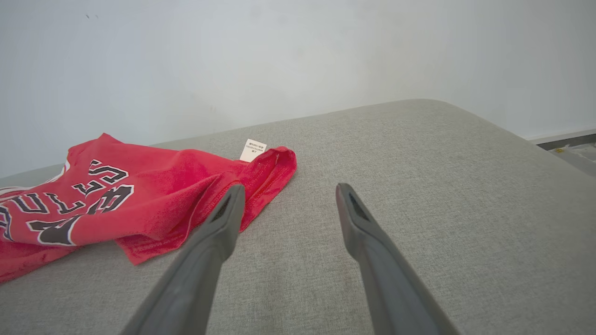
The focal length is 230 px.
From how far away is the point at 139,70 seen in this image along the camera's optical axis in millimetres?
522

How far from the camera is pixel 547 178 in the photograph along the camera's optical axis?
224mm

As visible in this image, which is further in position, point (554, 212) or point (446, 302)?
point (554, 212)

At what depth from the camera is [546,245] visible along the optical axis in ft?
0.542

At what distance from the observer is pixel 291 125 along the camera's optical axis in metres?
0.397

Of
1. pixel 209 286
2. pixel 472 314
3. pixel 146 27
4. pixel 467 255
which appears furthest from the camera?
pixel 146 27

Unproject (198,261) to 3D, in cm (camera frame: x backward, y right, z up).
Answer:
(-6.9, -3.0, -2.9)

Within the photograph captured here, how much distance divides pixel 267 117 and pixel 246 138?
25.4 centimetres

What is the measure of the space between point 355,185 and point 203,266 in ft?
0.627

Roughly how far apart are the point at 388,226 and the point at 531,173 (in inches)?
7.03

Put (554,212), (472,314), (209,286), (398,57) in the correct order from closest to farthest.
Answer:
(209,286) < (472,314) < (554,212) < (398,57)

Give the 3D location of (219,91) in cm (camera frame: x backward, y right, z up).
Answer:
(-56.6, -19.2, 18.4)

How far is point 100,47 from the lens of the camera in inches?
19.25

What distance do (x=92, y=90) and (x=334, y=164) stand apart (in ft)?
2.039

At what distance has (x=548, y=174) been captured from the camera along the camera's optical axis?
22.9 cm

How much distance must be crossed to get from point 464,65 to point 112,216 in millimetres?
783

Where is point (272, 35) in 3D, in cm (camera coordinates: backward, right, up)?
(-51.5, -5.7, 29.4)

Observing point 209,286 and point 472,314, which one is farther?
point 472,314

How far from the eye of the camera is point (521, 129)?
28.23 inches

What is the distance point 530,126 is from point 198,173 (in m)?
0.993

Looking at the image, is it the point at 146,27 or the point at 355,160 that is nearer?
the point at 355,160

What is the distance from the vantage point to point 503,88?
0.637 m

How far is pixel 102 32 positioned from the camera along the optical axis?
1.560 feet
